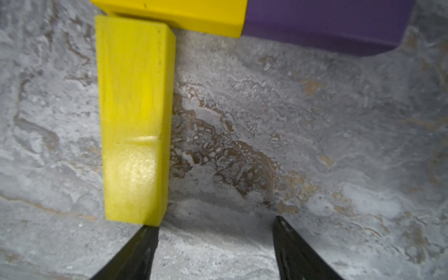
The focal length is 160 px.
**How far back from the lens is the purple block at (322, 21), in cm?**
6.0 centimetres

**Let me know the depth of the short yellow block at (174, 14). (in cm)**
6.2 centimetres

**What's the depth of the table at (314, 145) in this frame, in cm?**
8.6 centimetres

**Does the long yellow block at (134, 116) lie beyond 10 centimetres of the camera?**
no

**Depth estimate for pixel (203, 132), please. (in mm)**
86 millimetres

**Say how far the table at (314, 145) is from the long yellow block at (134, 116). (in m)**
0.093 metres

